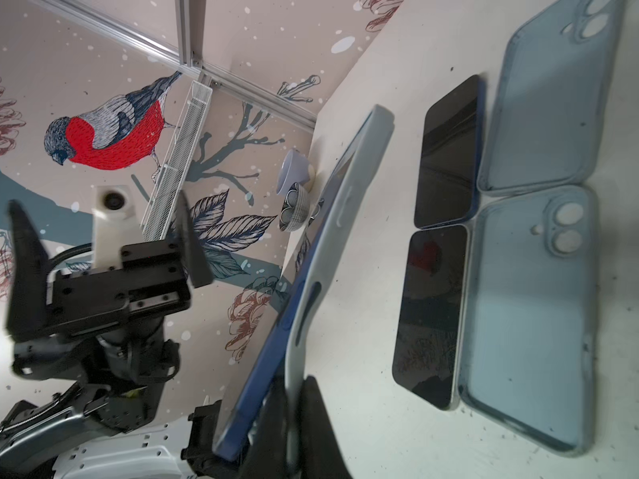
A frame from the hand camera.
nearer of pixel [56, 248] and pixel [70, 369]:
pixel [70, 369]
nearer of pixel [95, 452] and pixel [146, 256]:
pixel [146, 256]
nearer of pixel [183, 452] and pixel [570, 425]:
pixel [570, 425]
